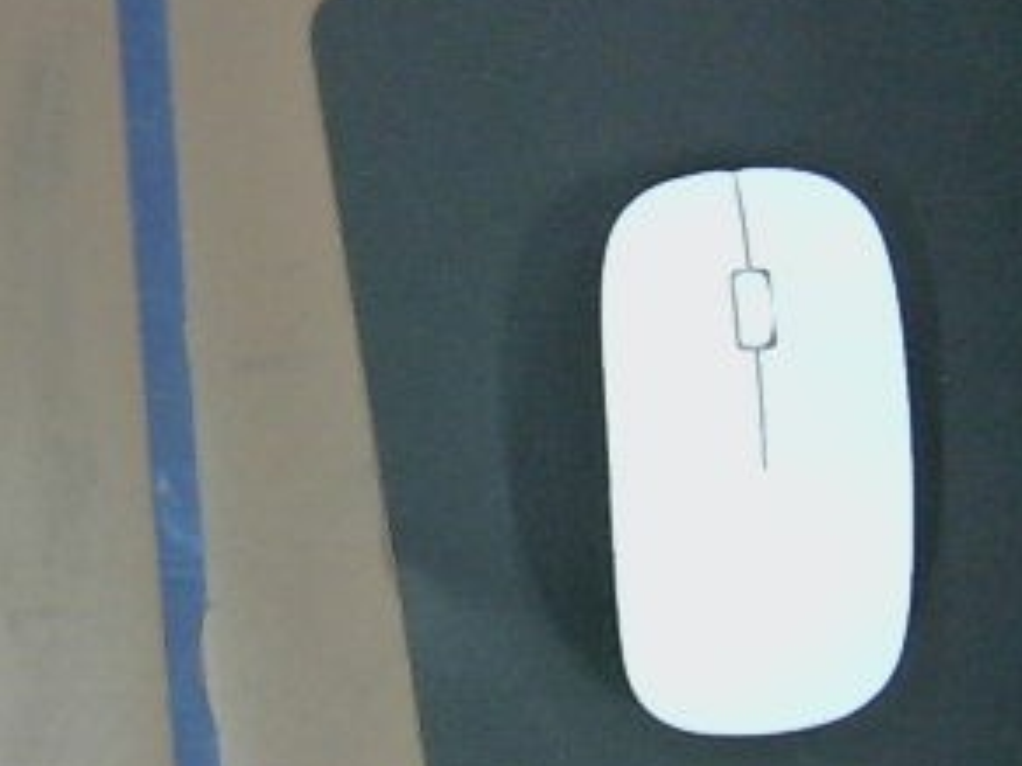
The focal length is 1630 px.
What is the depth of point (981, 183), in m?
0.322
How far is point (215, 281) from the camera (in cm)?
32.8
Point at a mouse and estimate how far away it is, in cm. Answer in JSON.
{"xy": [754, 341], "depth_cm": 30.5}
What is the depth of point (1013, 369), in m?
0.328
